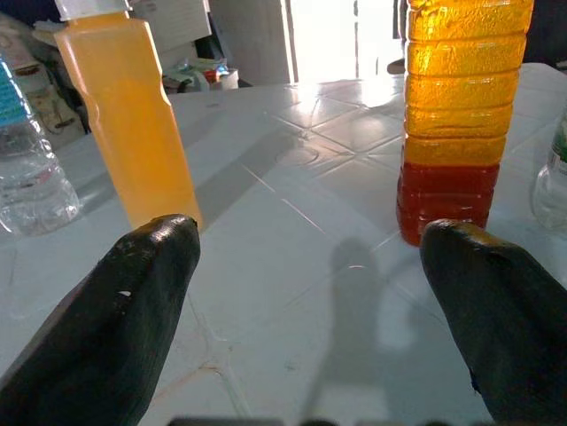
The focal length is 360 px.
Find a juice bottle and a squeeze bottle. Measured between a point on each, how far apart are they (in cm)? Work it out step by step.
Juice bottle: at (461, 115), depth ~ 19.8 cm
Squeeze bottle: at (124, 115), depth ~ 21.6 cm
Gap across the image ~ 19.4 cm
Depth gap = 21.6 - 19.8 = 1.8 cm
Distance = sqrt(gap across the image**2 + depth gap**2) = sqrt(19.4**2 + 1.8**2) = 19.5 cm
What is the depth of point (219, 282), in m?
0.236
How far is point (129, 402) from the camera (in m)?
0.065
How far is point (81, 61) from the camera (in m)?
0.197
